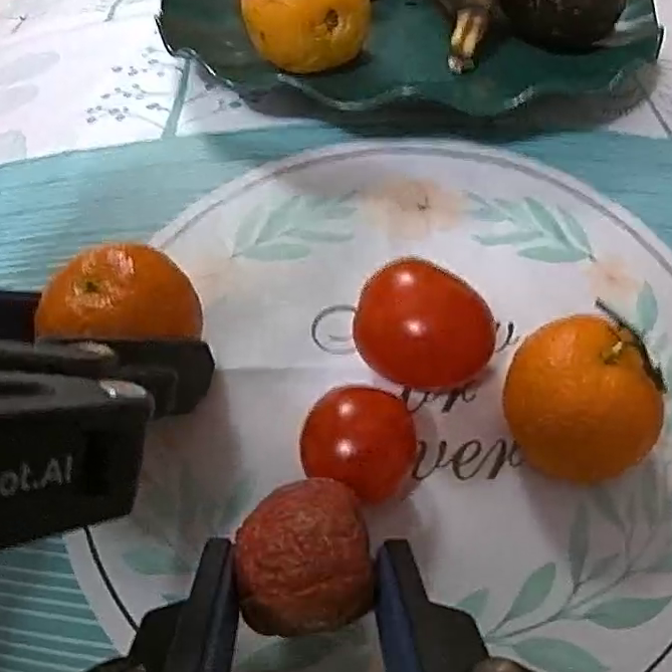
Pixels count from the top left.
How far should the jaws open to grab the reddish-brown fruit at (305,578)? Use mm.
About 25mm.
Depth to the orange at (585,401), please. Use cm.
About 12.3cm.
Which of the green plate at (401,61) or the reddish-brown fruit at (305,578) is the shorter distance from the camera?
The reddish-brown fruit.
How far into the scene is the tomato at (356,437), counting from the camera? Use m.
About 0.133m.
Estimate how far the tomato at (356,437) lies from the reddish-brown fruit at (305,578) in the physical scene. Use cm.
About 3.8cm.
